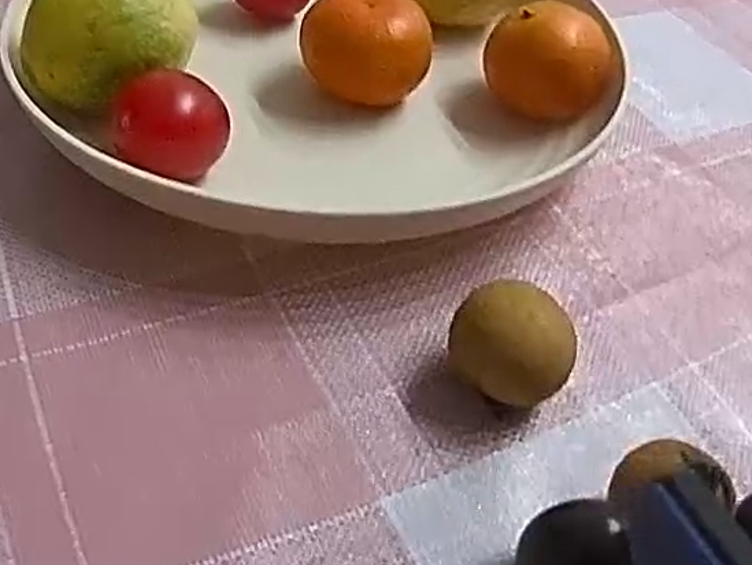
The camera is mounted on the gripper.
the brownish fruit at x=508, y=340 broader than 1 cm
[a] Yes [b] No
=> a
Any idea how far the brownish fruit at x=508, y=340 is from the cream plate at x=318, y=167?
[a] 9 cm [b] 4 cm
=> a
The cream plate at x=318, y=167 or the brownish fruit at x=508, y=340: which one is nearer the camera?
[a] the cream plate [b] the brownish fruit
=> b
